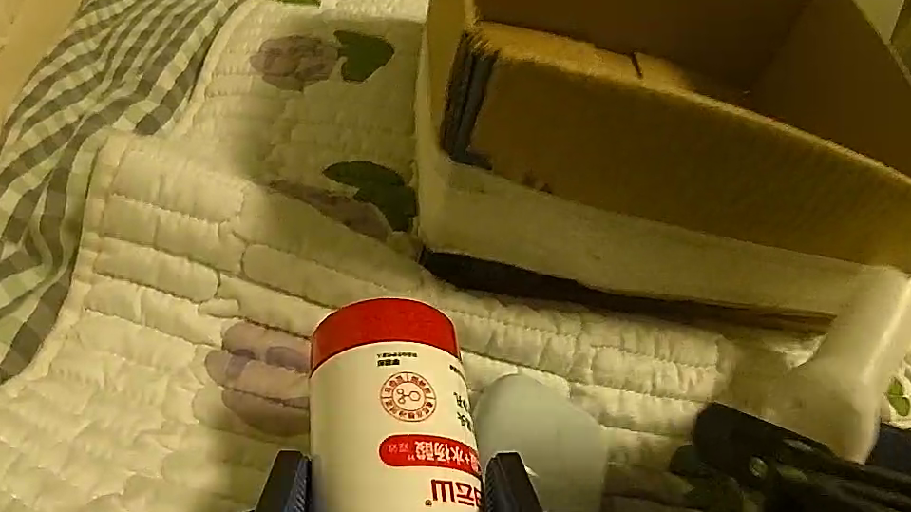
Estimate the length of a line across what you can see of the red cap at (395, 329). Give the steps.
Physical size ≈ 3.0 cm
Endpoints: (313, 336), (452, 325)
Apparent size = √((452 - 313)² + (336 - 325)²) = 139 px
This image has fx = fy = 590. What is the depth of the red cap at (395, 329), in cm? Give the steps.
Distance = focal length × physical size / apparent size = 590 × 3.0 / 139 = 12.7 cm
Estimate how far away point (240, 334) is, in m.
0.185
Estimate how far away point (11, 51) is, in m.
0.310
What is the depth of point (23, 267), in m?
0.189
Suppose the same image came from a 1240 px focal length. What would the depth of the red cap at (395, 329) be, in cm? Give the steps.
Distance = focal length × physical size / apparent size = 1240 × 3.0 / 139 = 26.8 cm
